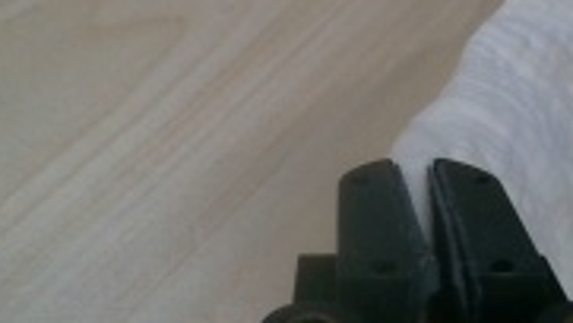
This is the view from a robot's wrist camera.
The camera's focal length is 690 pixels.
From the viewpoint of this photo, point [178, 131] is 173 mm away.
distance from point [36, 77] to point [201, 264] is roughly 61 mm
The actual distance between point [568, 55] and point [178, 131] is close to 135 mm.
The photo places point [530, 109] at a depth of 201 mm.
